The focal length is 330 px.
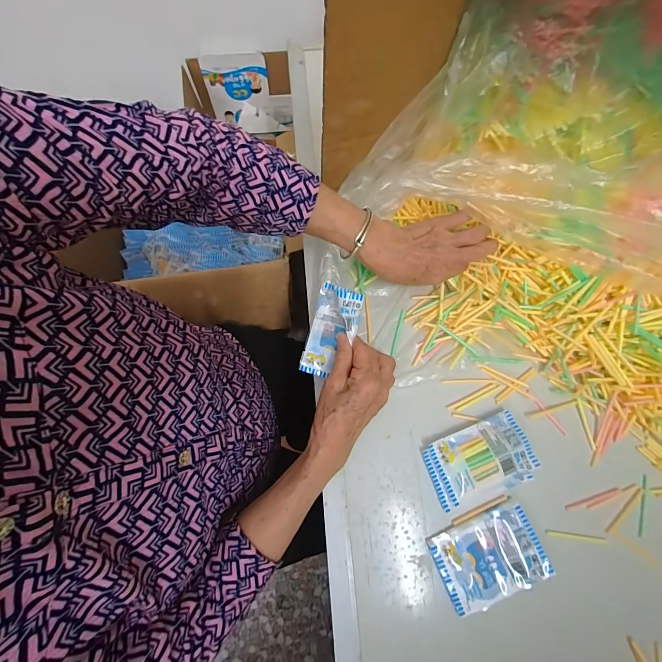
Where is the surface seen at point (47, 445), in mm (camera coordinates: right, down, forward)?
(-156, 63, 183)

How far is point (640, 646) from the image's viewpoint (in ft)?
1.04

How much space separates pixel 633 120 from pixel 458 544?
18.45 inches

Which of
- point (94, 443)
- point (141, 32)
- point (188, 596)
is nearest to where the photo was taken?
point (94, 443)

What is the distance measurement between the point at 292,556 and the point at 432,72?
653 millimetres

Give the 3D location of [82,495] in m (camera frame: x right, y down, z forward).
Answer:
(-0.148, 0.098, 0.198)

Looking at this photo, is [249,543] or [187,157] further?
[249,543]

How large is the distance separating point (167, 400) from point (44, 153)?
179 mm

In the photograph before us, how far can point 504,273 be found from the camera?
1.332 ft

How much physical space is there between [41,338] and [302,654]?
1.05 meters

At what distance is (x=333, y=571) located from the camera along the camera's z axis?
0.34 meters

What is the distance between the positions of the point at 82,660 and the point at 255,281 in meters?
0.45

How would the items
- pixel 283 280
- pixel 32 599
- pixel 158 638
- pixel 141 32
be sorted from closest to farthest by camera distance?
1. pixel 32 599
2. pixel 158 638
3. pixel 283 280
4. pixel 141 32

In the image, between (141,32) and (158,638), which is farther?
(141,32)

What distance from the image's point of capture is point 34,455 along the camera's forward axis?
175 millimetres

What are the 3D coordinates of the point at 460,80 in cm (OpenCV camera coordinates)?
(12.1, -23.4, 31.0)

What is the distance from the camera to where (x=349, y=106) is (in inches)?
12.66

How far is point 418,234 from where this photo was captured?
1.184 feet

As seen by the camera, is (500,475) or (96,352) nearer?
(96,352)

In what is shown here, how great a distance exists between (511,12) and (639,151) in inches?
7.44

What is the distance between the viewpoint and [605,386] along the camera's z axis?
0.39m

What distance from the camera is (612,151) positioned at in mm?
351

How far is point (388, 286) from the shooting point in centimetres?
41.9
